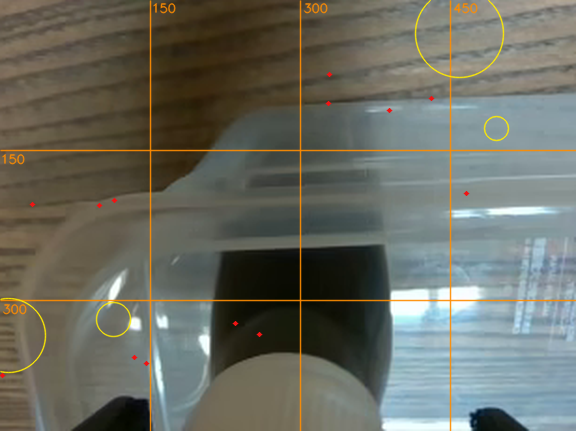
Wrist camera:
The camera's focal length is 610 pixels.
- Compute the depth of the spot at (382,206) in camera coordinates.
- 177 millimetres
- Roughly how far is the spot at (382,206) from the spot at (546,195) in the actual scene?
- 48 millimetres
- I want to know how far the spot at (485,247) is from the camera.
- 180 millimetres
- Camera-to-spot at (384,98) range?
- 165 millimetres
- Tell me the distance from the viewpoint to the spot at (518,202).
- 174 millimetres
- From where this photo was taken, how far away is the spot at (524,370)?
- 197 millimetres
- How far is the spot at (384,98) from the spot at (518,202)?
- 51 millimetres
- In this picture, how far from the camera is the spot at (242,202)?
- 178 millimetres
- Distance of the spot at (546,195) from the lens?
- 173 millimetres
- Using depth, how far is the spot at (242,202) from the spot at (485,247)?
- 74 millimetres
